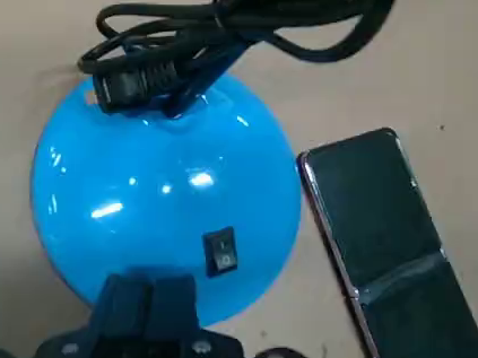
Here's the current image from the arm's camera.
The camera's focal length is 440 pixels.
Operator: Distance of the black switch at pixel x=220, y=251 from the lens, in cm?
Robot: It's 18.9 centimetres away.
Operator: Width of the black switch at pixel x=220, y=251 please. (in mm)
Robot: Close to 13 millimetres.
